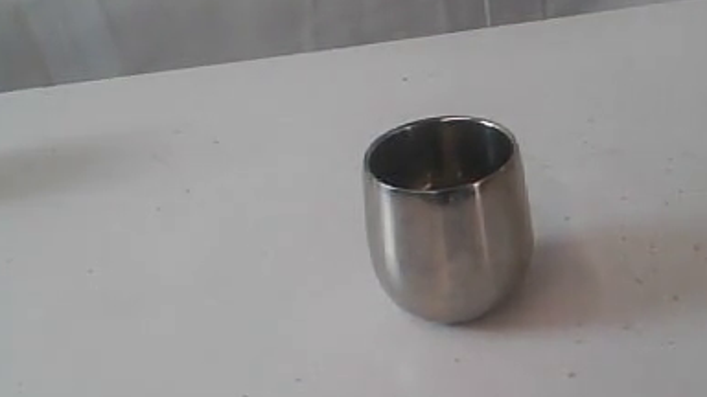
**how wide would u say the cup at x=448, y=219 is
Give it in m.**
Around 0.069 m

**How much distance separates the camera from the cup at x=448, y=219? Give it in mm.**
Around 361 mm

